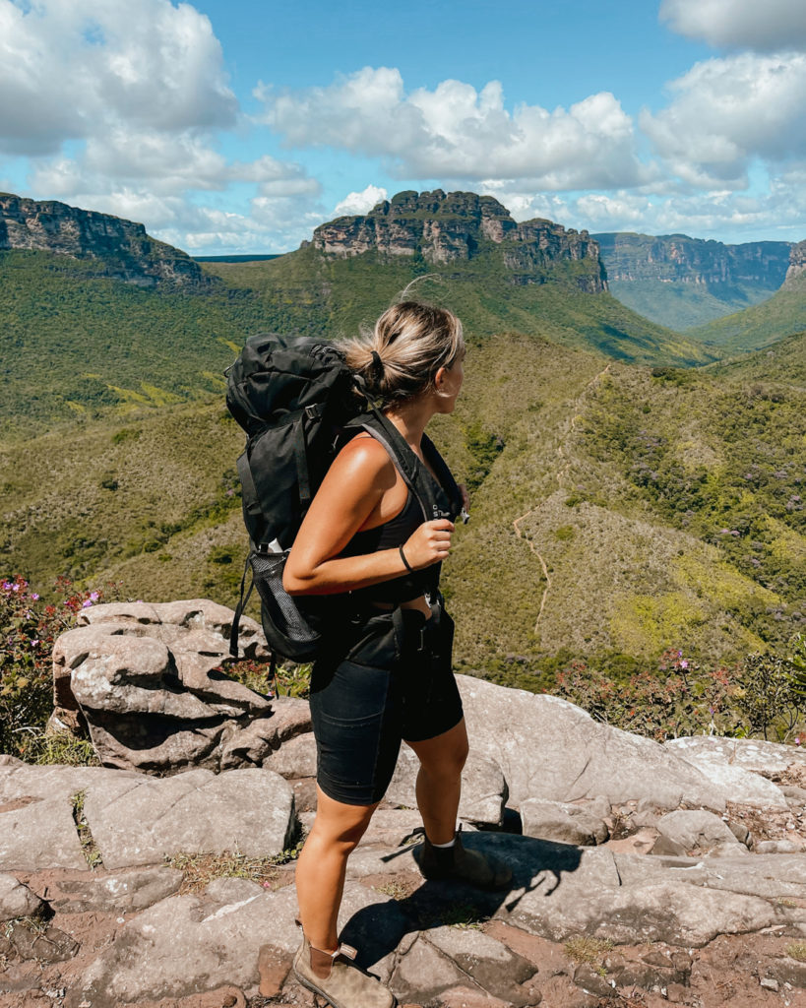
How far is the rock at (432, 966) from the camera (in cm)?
262.5
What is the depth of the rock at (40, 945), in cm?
279.1
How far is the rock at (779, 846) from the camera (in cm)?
444.1
